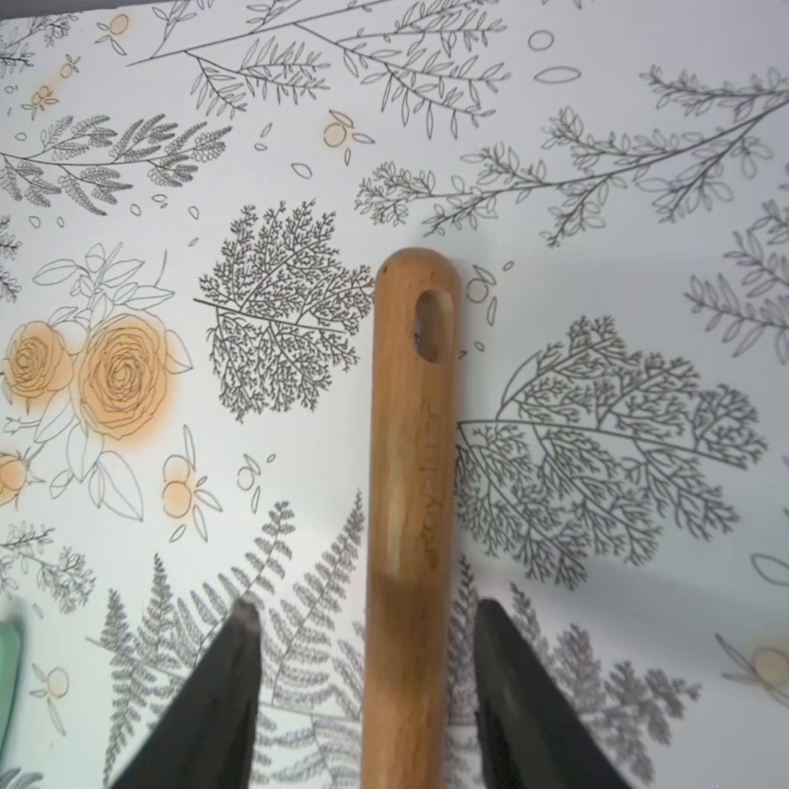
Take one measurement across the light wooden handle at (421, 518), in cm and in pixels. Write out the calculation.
Real size ~ 1.9 cm
Opposite edges: (368, 517), (452, 520)
Size in the image = sqrt((452 - 368)**2 + (520 - 517)**2) = 84 px
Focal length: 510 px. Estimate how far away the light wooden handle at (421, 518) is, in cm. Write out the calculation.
Depth = focal length * real size / size in the image = 510 * 1.9 / 84 = 11.5 cm
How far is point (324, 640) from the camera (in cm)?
13.4
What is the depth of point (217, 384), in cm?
15.7
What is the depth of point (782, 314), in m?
0.112
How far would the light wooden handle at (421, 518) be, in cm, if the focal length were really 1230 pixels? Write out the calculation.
Depth = focal length * real size / size in the image = 1230 * 1.9 / 84 = 27.8 cm
